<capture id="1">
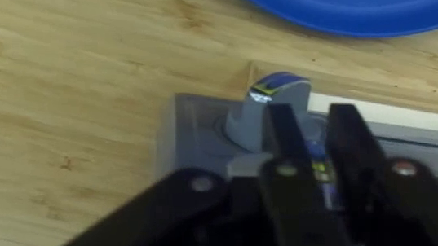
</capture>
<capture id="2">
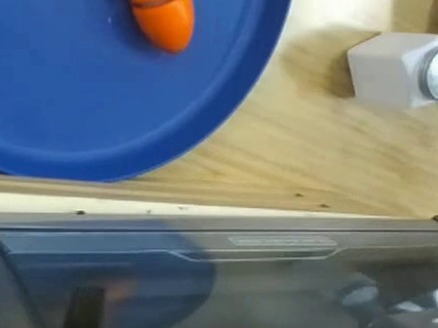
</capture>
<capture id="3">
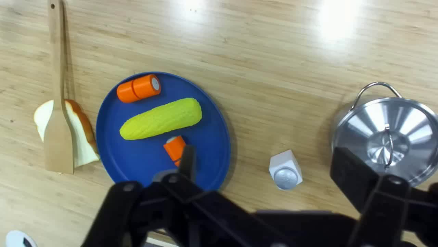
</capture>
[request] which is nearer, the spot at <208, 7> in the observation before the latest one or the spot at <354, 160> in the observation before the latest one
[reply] The spot at <208, 7> in the observation before the latest one.
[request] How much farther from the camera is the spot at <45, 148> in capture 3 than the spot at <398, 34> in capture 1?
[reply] 5.6 inches.
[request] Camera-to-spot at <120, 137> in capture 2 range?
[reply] 16.7 inches.
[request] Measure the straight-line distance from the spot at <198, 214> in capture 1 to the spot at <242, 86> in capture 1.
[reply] 8.7 inches.
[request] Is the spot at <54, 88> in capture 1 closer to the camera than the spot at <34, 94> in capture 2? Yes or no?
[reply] Yes.
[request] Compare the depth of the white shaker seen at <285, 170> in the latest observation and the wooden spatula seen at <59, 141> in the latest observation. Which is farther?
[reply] The wooden spatula.
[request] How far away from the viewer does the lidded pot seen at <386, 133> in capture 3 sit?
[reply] 12.3 inches.
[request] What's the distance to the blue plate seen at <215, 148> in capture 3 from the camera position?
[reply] 16.6 inches.
